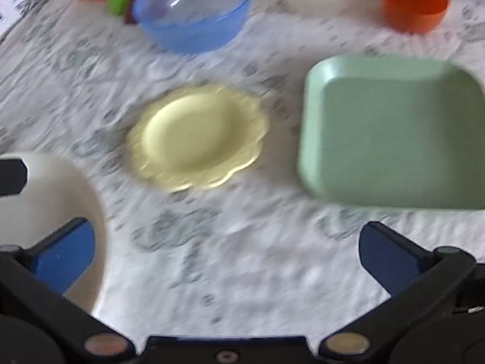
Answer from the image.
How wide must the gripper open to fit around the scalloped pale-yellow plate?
103 millimeters
